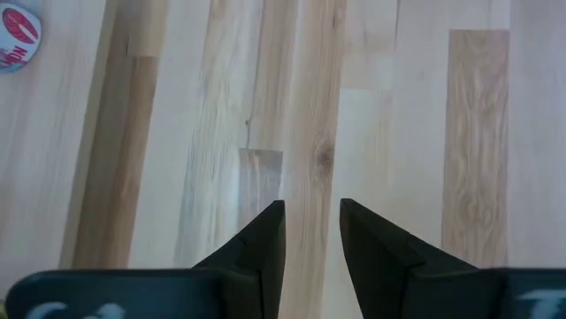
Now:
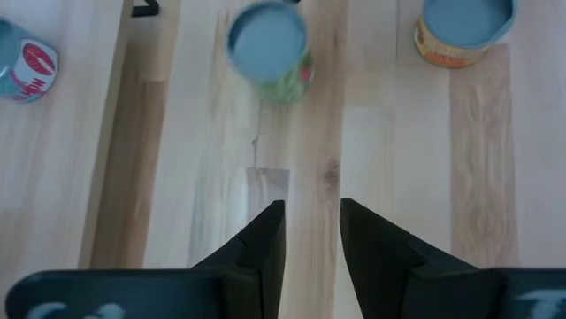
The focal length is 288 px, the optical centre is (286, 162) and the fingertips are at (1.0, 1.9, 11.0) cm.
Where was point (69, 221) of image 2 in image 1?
[53, 203]
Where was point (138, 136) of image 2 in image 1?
[127, 114]
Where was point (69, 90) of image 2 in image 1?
[52, 62]
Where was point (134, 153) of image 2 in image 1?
[123, 131]
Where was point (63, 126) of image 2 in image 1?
[47, 99]
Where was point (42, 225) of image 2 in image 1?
[22, 207]
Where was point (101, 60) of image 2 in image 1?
[87, 32]
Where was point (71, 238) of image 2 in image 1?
[55, 221]
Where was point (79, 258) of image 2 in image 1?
[63, 243]
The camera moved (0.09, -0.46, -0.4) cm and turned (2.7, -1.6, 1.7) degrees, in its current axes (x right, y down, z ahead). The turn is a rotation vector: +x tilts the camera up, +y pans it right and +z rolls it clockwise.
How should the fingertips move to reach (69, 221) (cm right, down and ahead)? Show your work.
In image 1: (53, 203)
Lens distortion: small
Without the rotation = (53, 203) rotated by (-2.7, 1.6, -1.7) degrees = (66, 223)
Disparity in x = 66 − 69 = -3 px, too small to triangulate
Estimated depth ≈ 24.0 cm
Right of the camera ≈ -18.3 cm
Down from the camera ≈ 5.1 cm
Offset = (right, down, depth) − fingertips = (-18.3, 5.1, 24.0) − (1.0, 1.9, 11.0) = (-19.3, 3.2, 13.0) cm
If I closed now, would that point be between the fingertips? no
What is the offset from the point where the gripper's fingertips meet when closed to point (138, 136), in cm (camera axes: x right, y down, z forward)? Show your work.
In image 1: (127, 114)
Lens distortion: small
Without the rotation = (127, 114) rotated by (-2.7, 1.6, -1.7) degrees = (137, 133)
Disparity in y = 133 − 136 = -3 px, too small to triangulate
Estimated depth ≈ 28.9 cm
Right of the camera = (x − centre x) × depth ÷ focal length = (138 − 286) × 28.9 ÷ 288 = -14.9 cm
Down from the camera = (y − centre y) × depth ÷ focal length = (136 − 162) × 28.9 ÷ 288 = -2.6 cm
Offset = (right, down, depth) − fingertips = (-14.9, -2.6, 28.9) − (1.0, 1.9, 11.0) = (-15.9, -4.5, 17.9) cm
If I closed now, would that point be between the fingertips? no
